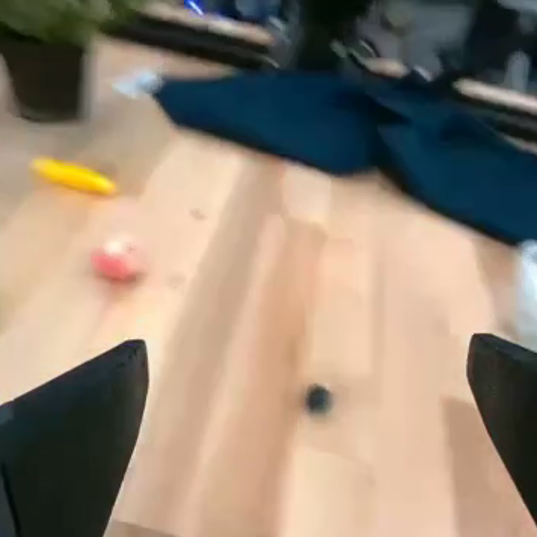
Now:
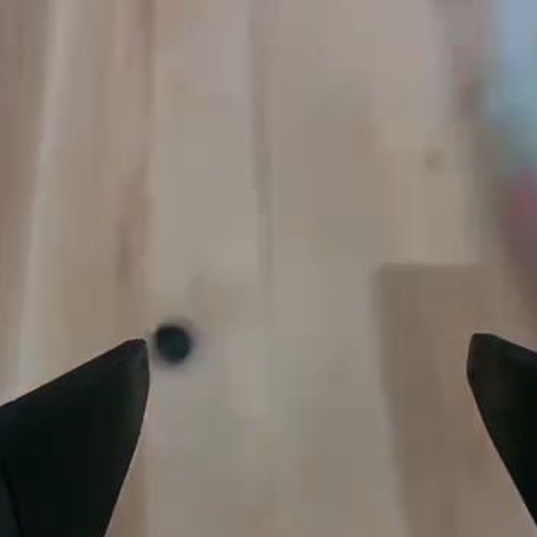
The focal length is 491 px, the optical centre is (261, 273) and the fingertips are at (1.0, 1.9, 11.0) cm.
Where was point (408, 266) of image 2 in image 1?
[460, 399]
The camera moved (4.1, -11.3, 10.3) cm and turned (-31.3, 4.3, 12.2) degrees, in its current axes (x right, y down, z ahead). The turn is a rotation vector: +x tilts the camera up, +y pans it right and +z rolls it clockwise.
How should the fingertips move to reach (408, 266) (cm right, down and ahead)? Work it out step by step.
Match in image 1: (460, 399)
Lens distortion: small
Corrected for the turn = (460, 399) rotated by (31.3, -4.3, -12.2) degrees = (417, 84)
Shift in y = 84 - 266 = -182 px
Pixels from centre = 84 - 273 = -189 px
Depth = (focal length * move down - pixels from centre * move ahead) / shift = (491 * (-11.3) - (-189) * 10.3) / (-182) = (-5548.3 - (-1946.7)) / (-182) = -3601.6 / (-182) = 19.8 cm
Right of the camera = (x - centre x) * depth / focal length = (408 - 261) * 19.8 / 491 = 5.9 cm
Down from the camera = (y - centre y) * depth / focal length = (266 - 273) * 19.8 / 491 = -0.3 cm
Offset = (right, down, depth) - fingertips = (5.9, -0.3, 19.8) - (1.0, 1.9, 11.0) = (4.9, -2.2, 8.8) cm
If I closed now, would that point be between the fingertips? no
